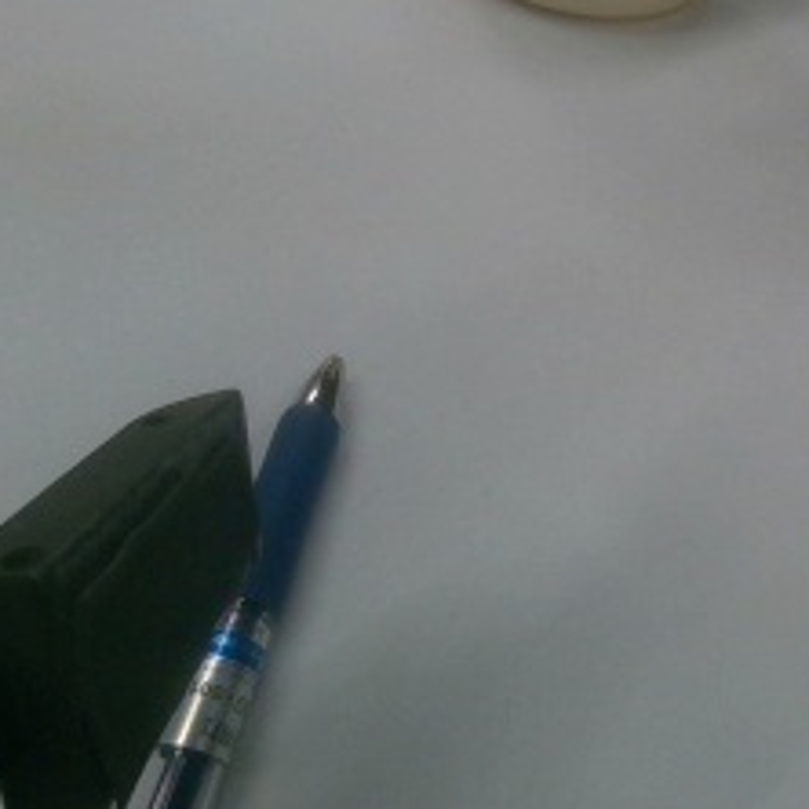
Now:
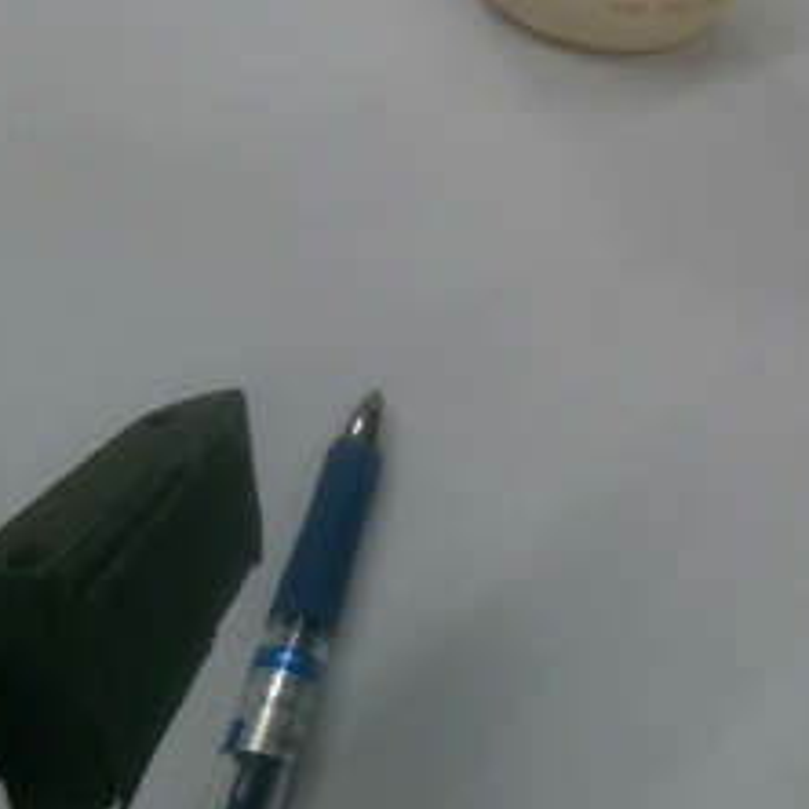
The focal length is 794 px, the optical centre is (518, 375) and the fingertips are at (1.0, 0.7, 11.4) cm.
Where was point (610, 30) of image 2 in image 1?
out of view
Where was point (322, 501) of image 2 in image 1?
[271, 472]
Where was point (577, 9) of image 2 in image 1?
out of view
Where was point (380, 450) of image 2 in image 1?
[338, 420]
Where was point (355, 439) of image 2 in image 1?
[309, 407]
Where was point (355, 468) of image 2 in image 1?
[309, 438]
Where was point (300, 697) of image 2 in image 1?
[236, 685]
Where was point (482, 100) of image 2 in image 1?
[465, 69]
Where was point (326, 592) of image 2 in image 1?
[271, 571]
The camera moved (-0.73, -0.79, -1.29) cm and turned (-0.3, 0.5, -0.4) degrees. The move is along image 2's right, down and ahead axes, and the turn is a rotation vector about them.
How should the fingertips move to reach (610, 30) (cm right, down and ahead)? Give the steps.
Same point in image 1: out of view, so can't triangulate
Estimated depth: about 28.4 cm
Right of the camera = (x - centre x) * depth / focal length = (610 - 518) * 28.4 / 794 = 3.3 cm
Down from the camera = (y - centre y) * depth / focal length = (30 - 375) * 28.4 / 794 = -12.3 cm
Offset = (right, down, depth) - fingertips = (3.3, -12.3, 28.4) - (1.0, 0.7, 11.4) = (2.3, -13.0, 17.0) cm
Between the fingers? no
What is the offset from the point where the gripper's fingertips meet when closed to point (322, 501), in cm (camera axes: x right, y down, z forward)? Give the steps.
Same point in image 1: (271, 472)
Lens distortion: small
With the camera's turn undone = (271, 472) rotated by (0.3, -0.5, 0.4) degrees = (263, 466)
Disparity in x = 263 - 322 = -59 px
Pixels from centre = 263 - 518 = -255 px
Depth = (focal length * move right - pixels from centre * move ahead) / disparity = (794 * (-0.73) - (-255) * (-1.29)) / (-59) = (-579.62 - 328.95) / (-59) = -908.57 / (-59) = 15.4 cm
Right of the camera = (x - centre x) * depth / focal length = (322 - 518) * 15.4 / 794 = -3.8 cm
Down from the camera = (y - centre y) * depth / focal length = (501 - 375) * 15.4 / 794 = 2.4 cm
Offset = (right, down, depth) - fingertips = (-3.8, 2.4, 15.4) - (1.0, 0.7, 11.4) = (-4.8, 1.7, 4.0) cm
Between the fingers? no
